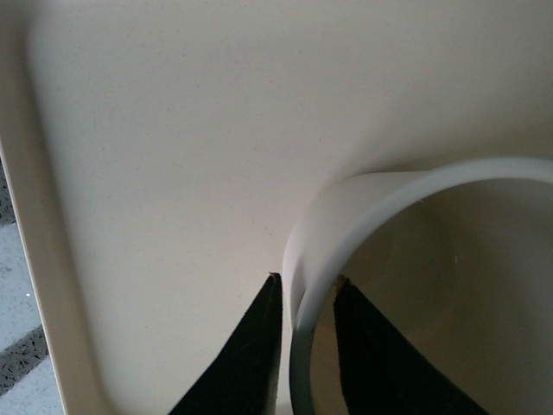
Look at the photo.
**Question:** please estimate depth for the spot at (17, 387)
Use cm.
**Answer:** 16.5 cm

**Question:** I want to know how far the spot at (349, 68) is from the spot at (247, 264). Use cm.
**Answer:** 10.0 cm

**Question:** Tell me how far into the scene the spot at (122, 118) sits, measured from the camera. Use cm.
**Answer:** 15.4 cm

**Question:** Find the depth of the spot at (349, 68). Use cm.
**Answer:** 15.4 cm

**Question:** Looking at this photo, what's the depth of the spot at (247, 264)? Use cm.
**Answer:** 16.1 cm

